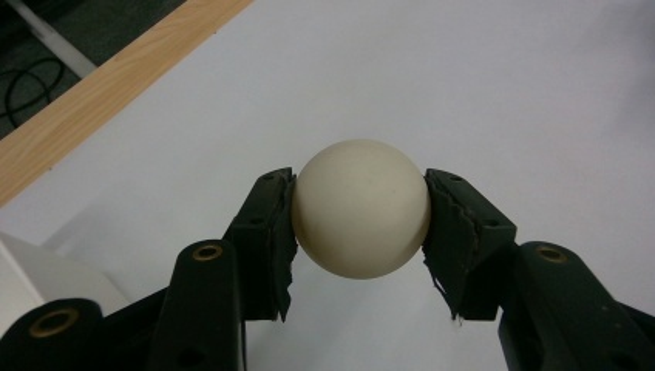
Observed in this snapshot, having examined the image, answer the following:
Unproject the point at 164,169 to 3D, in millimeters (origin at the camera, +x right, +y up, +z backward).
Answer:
(-136, 14, -279)

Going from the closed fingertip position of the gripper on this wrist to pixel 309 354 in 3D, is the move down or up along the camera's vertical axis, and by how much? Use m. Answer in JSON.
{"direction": "down", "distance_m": 0.099}

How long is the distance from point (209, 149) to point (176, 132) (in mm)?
38

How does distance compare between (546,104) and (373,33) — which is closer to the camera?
(546,104)

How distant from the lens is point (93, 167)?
0.934 feet

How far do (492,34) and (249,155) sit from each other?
0.831ft

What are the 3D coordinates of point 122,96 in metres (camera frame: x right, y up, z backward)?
(-0.214, 0.093, -0.348)

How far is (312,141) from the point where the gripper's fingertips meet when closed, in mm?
173

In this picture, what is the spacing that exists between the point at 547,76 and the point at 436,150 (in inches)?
5.00

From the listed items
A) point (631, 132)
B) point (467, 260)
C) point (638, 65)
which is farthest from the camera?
point (638, 65)

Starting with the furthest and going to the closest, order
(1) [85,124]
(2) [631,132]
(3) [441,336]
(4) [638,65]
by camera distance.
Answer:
(1) [85,124] > (4) [638,65] > (2) [631,132] > (3) [441,336]

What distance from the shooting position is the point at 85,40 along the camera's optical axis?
52.43 inches

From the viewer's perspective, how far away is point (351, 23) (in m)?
0.337

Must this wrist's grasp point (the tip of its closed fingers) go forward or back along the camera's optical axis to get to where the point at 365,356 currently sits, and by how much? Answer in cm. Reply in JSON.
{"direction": "forward", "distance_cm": 9.4}

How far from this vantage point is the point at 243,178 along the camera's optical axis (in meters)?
0.269

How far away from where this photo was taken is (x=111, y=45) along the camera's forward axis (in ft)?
4.290

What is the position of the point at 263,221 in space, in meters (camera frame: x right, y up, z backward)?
(-0.015, -0.008, -0.076)

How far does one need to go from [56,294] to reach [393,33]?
32.5 cm

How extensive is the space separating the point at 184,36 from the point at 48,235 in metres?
0.249

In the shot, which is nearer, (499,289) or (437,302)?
(499,289)

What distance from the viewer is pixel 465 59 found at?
1.002 feet

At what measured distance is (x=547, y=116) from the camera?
0.272 m

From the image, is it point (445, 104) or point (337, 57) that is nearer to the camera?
point (445, 104)

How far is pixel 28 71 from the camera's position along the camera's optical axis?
50.47 inches

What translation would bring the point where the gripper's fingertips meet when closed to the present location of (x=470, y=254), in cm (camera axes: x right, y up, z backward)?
(2.2, -0.8, 4.0)

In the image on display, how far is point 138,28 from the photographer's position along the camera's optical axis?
1.338 metres

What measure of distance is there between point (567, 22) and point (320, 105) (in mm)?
250
